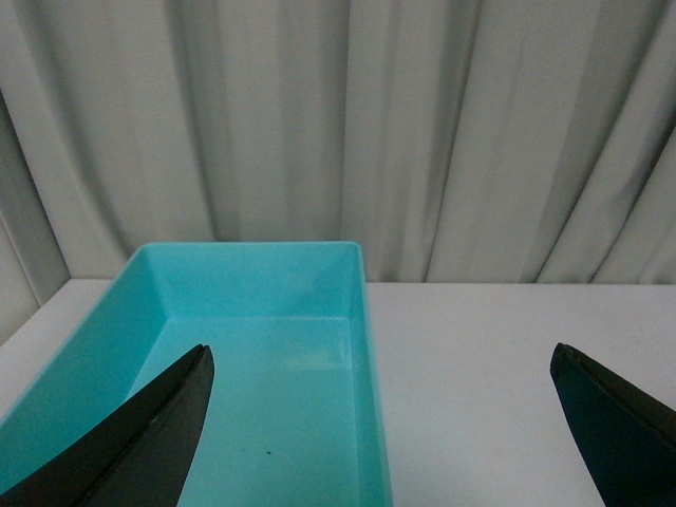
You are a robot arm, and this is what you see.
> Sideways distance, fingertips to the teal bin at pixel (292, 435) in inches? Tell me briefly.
It's 1.9 inches to the left.
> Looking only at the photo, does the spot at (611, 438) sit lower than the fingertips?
Yes.
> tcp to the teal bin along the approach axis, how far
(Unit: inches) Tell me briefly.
Something like 6.5 inches.
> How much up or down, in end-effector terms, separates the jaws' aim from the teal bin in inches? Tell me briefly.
Looks like 9.8 inches down.
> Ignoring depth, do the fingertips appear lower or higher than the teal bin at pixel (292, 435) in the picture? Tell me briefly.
In the picture, the fingertips appear higher than the teal bin at pixel (292, 435).
